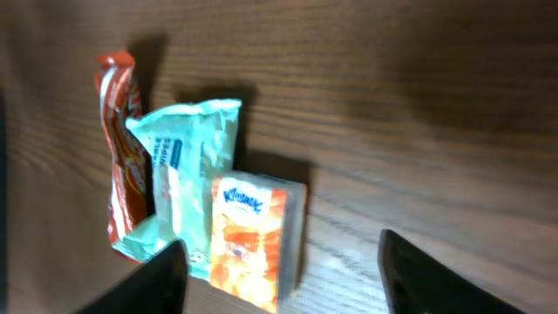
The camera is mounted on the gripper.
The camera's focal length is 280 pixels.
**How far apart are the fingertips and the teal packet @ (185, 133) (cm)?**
10.8 centimetres.

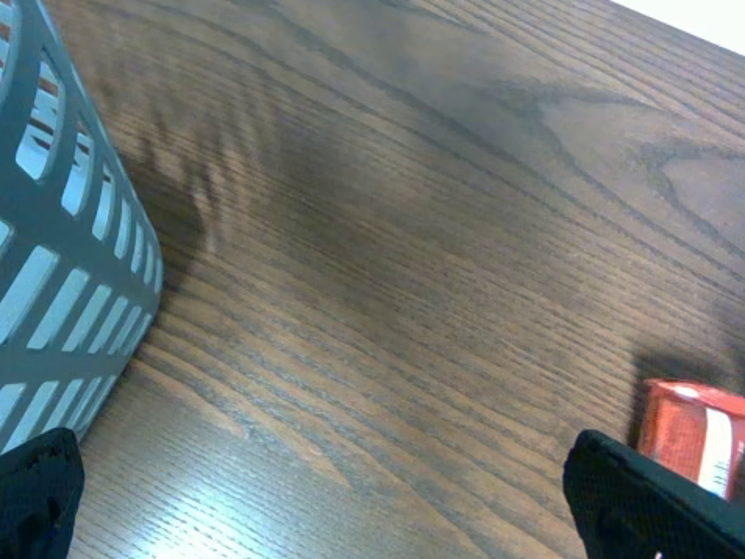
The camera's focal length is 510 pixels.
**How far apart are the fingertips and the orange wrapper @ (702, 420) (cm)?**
24.5 centimetres.

